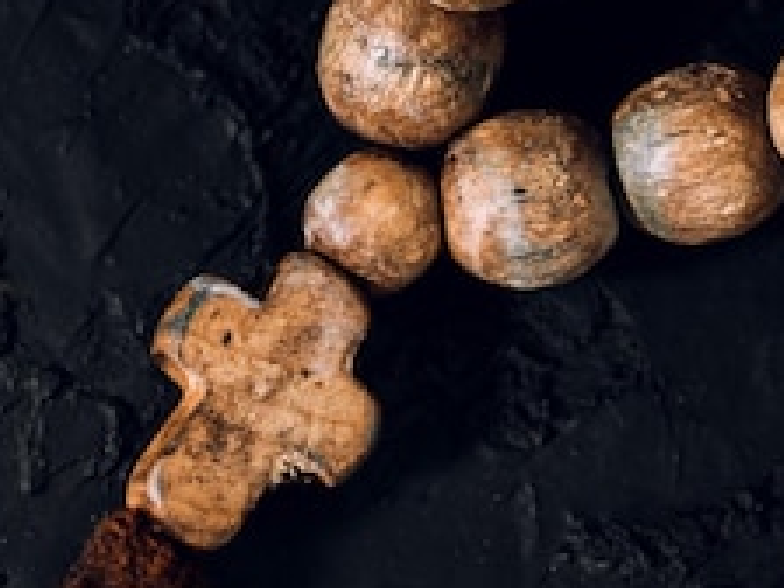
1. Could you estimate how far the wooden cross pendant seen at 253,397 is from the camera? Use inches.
approx. 12.6 inches
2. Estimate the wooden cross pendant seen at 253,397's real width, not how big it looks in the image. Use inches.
approx. 0.9 inches
